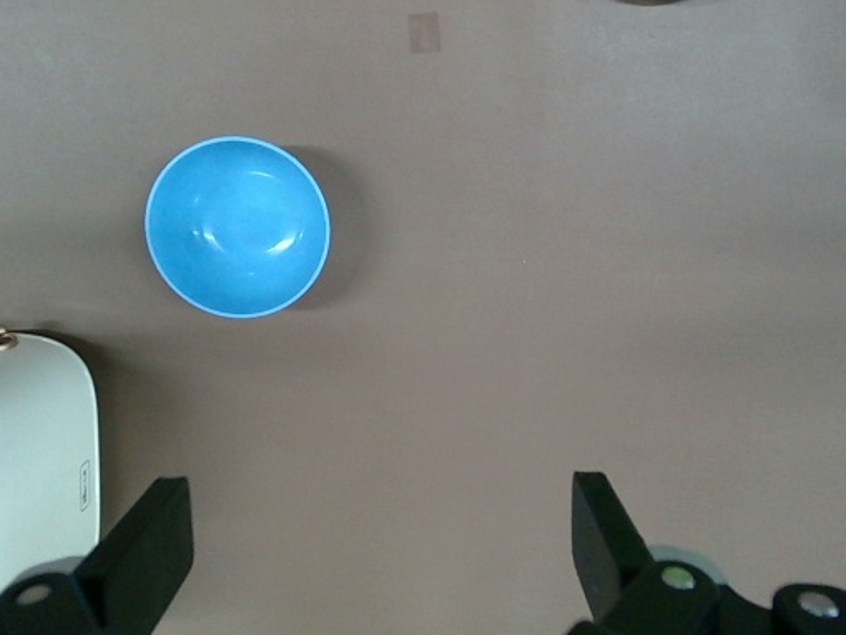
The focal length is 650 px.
fingertip-to-blue bowl located at (238,226) lateral offset = left: 14.1 cm
approach-axis distance from the gripper tips to the blue bowl located at (238,226) = 35.8 cm
wrist-cam vertical offset from the tool axis to the blue bowl located at (238,226) = up: 4.4 cm
